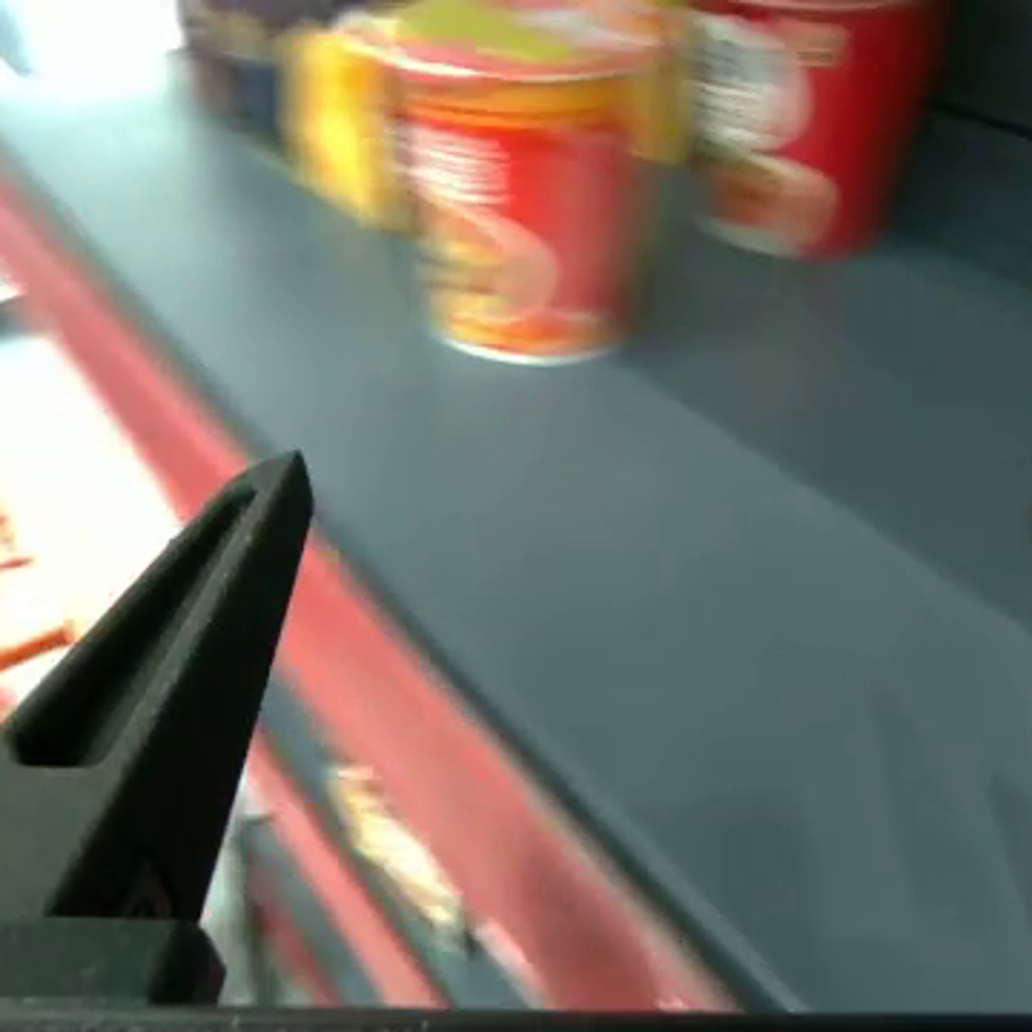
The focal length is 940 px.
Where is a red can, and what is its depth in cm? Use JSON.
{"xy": [815, 67], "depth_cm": 34.5}
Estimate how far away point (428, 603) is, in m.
0.270
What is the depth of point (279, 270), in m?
0.399
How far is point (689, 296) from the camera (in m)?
0.380
